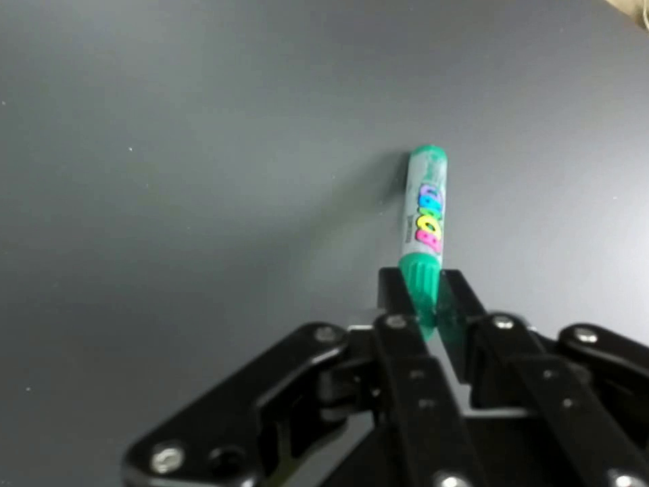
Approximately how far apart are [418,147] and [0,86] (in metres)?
0.222

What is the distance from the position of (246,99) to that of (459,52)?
0.119 m

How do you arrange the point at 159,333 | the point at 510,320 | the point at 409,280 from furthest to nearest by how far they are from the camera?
the point at 159,333 → the point at 409,280 → the point at 510,320

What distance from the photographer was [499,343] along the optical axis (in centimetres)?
11.8

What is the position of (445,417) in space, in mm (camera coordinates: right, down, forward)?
(21, 30, 86)

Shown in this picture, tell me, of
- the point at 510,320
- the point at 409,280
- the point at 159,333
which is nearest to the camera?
the point at 510,320

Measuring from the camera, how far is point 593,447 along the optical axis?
0.076 m

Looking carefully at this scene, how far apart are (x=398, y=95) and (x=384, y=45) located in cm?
2.9

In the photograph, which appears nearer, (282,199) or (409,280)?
(409,280)

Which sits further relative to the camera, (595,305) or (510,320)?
(595,305)

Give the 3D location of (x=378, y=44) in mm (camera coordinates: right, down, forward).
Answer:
(29, -108, 270)

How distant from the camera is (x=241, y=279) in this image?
0.259 m

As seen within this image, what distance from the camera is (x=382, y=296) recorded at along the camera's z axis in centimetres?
15.6

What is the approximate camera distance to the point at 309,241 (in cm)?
26.2

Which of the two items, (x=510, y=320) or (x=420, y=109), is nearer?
(x=510, y=320)

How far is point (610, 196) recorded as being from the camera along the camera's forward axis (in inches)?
10.52

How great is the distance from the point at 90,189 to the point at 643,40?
312 mm

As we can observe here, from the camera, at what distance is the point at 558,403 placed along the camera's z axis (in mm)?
90

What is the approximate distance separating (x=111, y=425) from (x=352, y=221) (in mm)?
160

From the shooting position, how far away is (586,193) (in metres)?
0.267

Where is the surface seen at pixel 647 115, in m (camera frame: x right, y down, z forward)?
(0.178, -0.071, 0.271)

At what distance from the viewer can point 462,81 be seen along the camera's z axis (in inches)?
10.63

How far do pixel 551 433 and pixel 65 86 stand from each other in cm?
27.7
